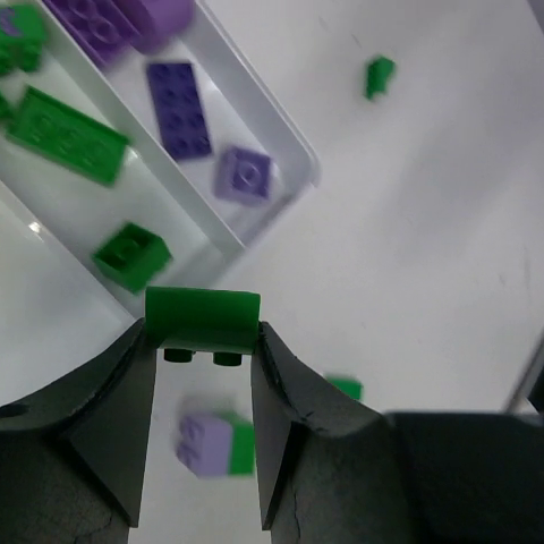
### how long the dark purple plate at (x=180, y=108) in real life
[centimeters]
Approximately 6.2 centimeters

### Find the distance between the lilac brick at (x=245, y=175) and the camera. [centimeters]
Approximately 29.2 centimeters

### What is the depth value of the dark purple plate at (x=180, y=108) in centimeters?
Approximately 28.5 centimeters

